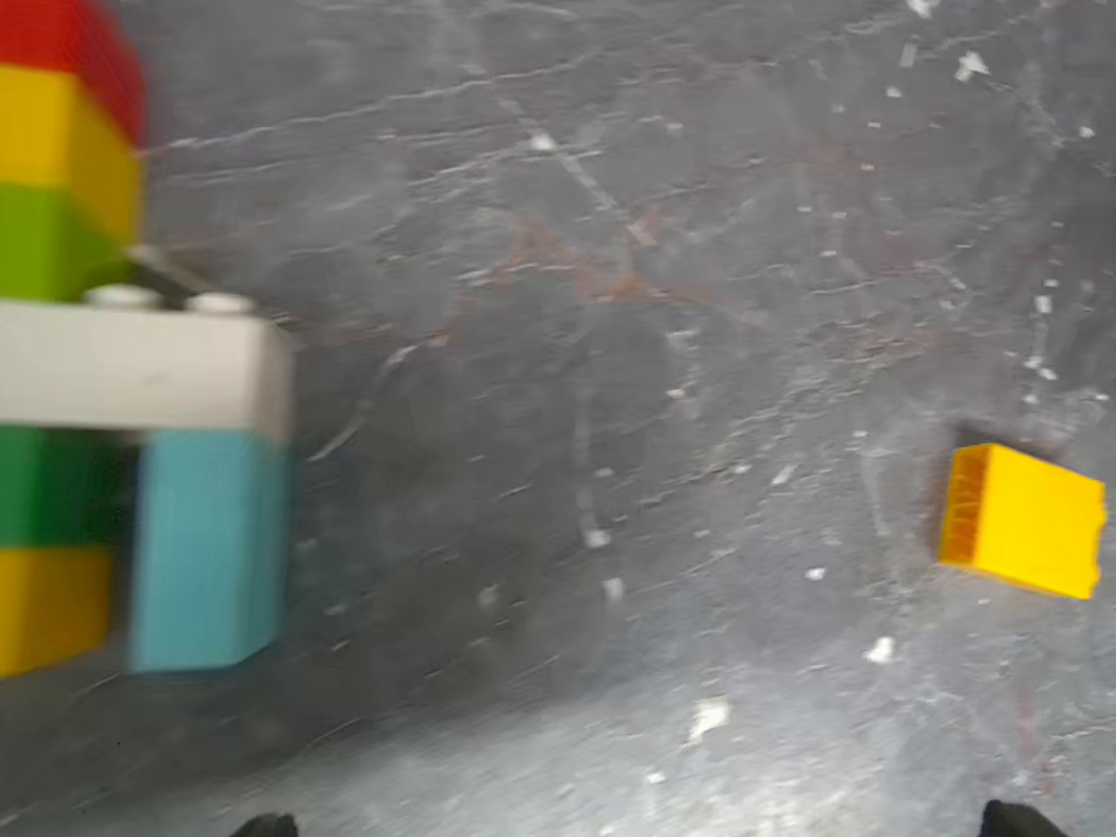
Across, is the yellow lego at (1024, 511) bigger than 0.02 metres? Yes.
